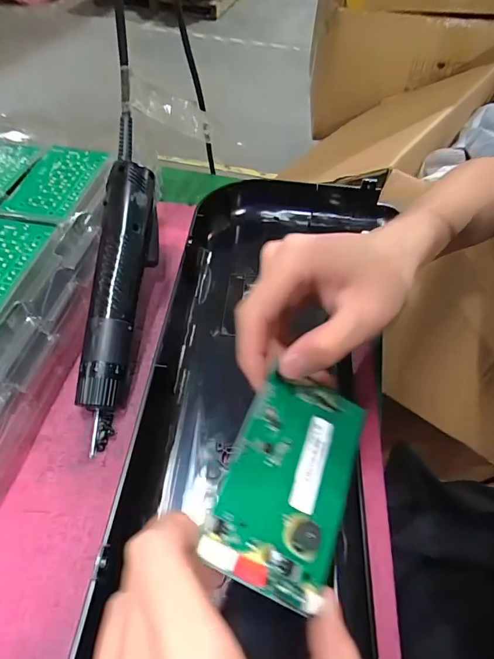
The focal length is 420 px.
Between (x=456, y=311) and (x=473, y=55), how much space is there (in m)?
0.723

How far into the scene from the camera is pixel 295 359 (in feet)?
0.716

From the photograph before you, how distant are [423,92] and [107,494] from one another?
1.004m

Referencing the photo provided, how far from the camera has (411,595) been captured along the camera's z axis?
364 millimetres

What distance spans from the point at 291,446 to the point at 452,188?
24.3 centimetres

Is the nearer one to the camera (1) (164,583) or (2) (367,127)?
(1) (164,583)

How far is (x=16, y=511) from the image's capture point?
0.854ft

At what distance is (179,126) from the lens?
37.4 centimetres

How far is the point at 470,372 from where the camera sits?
20.19 inches

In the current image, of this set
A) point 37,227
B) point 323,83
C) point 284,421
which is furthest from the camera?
point 323,83

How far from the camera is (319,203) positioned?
0.444 meters

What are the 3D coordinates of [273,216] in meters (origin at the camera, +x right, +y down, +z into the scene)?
(0.028, -0.121, 0.449)

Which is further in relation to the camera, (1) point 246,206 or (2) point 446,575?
(1) point 246,206

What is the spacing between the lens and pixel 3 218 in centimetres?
33.5

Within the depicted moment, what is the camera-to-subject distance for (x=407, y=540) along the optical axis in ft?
1.314

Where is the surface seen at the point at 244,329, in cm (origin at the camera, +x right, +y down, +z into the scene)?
(-0.1, 0.0, 22.3)

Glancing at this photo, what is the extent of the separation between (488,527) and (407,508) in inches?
2.88

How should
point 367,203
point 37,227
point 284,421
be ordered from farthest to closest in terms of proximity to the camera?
point 367,203
point 37,227
point 284,421

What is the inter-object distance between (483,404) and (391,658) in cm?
36.6

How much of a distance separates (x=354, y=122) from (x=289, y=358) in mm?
827

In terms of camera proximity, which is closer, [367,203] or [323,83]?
[367,203]

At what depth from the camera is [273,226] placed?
0.455m

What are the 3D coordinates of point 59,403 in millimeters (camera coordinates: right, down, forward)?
(-139, 55, 310)
